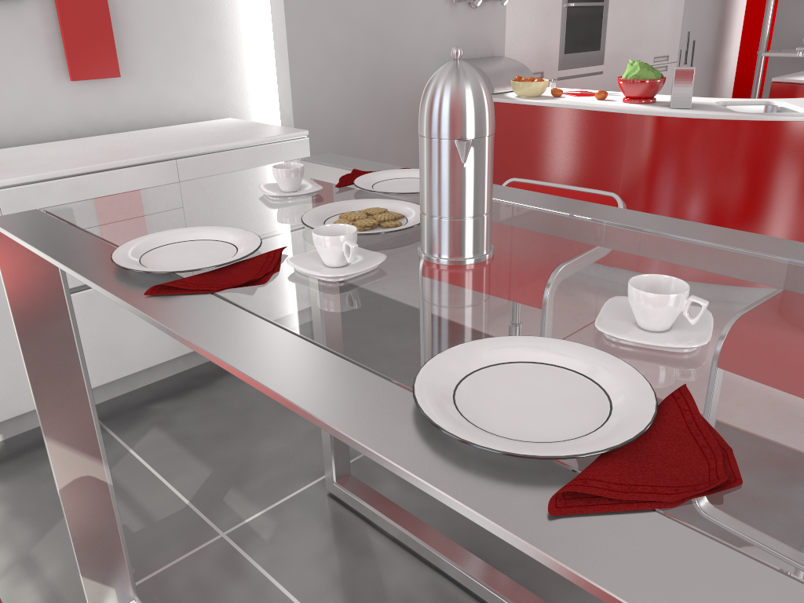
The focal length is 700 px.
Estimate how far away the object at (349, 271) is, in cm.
97.9
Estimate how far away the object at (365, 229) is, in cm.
114.6
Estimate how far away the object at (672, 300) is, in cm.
74.9
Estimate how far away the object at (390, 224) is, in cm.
115.8
